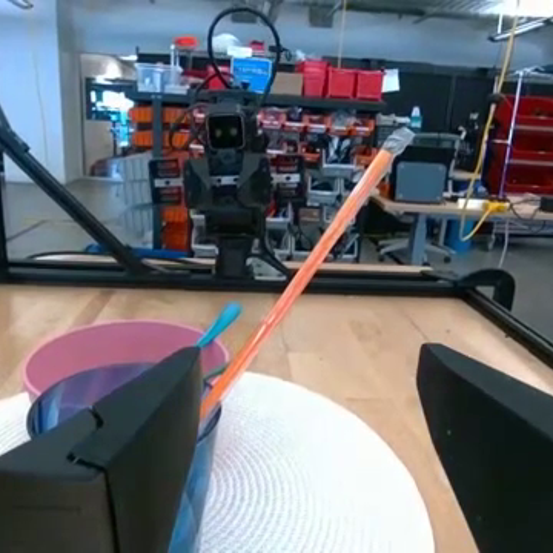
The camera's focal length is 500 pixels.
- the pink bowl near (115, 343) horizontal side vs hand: left
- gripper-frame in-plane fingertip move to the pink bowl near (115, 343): left: 0.135 m and down: 0.146 m
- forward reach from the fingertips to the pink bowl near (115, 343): 0.286 m
